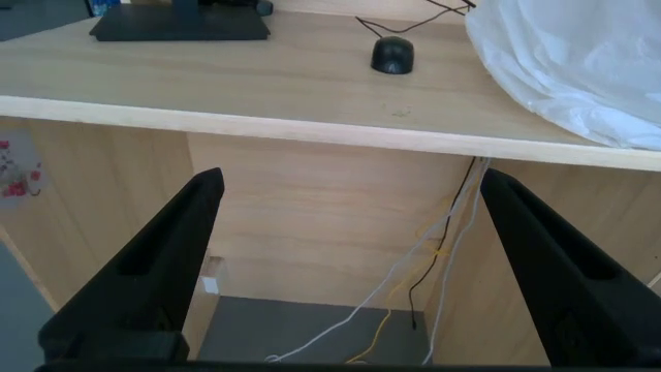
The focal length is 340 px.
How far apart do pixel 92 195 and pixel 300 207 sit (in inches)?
18.20

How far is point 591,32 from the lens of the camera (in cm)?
25.8

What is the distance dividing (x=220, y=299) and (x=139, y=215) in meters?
0.555

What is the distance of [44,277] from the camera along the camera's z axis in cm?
42.3

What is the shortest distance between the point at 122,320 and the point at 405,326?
1.086 metres

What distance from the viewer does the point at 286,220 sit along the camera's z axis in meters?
0.888

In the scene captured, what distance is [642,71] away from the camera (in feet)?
0.782

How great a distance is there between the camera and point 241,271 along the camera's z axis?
102.8cm

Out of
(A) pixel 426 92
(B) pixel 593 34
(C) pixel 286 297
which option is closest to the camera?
(B) pixel 593 34

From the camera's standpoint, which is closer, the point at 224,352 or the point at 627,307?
the point at 627,307

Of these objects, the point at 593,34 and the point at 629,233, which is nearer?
the point at 593,34

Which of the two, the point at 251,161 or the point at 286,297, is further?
the point at 286,297

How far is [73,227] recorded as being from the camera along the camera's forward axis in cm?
46.1

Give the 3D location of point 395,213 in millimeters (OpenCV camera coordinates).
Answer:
(176, 55, 854)

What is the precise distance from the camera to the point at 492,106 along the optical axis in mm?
317

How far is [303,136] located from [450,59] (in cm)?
26.3

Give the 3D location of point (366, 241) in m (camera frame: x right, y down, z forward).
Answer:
(0.109, 0.136, 0.918)

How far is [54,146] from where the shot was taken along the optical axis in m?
0.418

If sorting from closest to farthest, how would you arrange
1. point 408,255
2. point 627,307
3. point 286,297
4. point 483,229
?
point 627,307 < point 483,229 < point 408,255 < point 286,297

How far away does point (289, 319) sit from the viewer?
1.043 m

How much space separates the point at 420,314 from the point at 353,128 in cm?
94.9

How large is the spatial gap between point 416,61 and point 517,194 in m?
0.339

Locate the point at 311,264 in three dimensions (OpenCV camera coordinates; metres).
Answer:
(-0.045, 0.214, 0.989)
